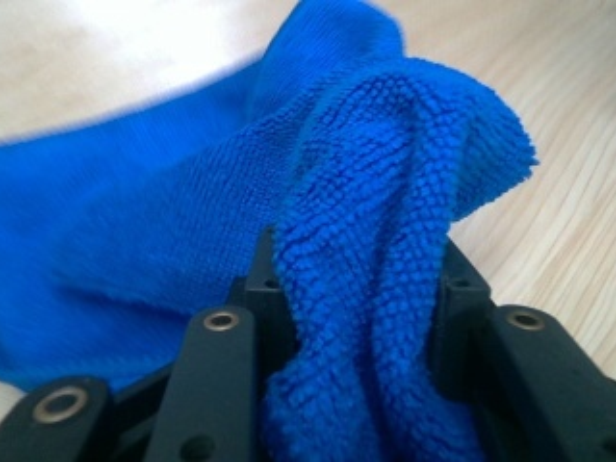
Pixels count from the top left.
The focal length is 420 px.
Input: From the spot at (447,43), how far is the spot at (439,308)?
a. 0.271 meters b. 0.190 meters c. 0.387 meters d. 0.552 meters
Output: b. 0.190 meters
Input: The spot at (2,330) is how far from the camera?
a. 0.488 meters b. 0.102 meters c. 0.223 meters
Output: b. 0.102 meters
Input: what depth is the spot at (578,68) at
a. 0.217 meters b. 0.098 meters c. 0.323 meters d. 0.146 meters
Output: a. 0.217 meters
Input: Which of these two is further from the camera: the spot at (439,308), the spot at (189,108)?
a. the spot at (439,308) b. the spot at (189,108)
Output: b. the spot at (189,108)
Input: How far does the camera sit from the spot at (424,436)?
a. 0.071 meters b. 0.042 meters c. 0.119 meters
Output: a. 0.071 meters
